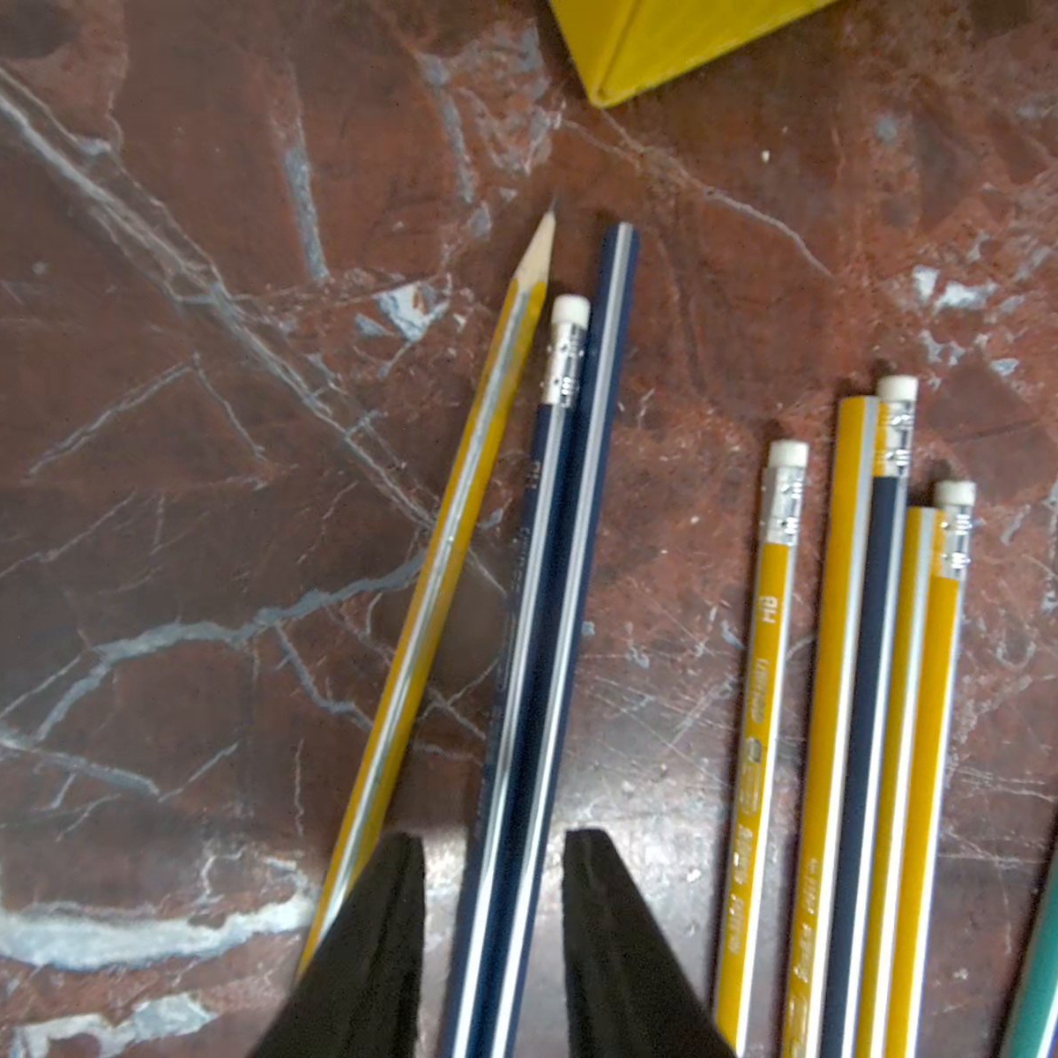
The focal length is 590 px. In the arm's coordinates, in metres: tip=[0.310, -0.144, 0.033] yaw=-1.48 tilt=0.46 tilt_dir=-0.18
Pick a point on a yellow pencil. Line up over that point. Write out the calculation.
Yellow pencil: at (517, 324)
Going straight down, the gripper lands at: (481, 805)
Offset right in the image ≈ 0.008 m
Offset up in the image ≈ 0.086 m
Image right, in the arm's axes = (cos(yaw), sin(yaw)) = (cos(-1.48), sin(-1.48)) = (0.091, -0.996)
Image up, in the arm's axes = (-sin(yaw), cos(yaw)) = (0.996, 0.091)
Move = offset right · image right + offset up · image up = 0.008 · (0.091, -0.996) + 0.086 · (0.996, 0.091) = (0.086, 0.000) m
Target = tip + move = (0.310, -0.144) + (0.086, 0.000) = (0.396, -0.144) m
Distance to move = √(0.086² + 0.000²) = 0.086 m
Lined up before the move (within 0.02 m)? 0.086 ≥ 0.02, so no
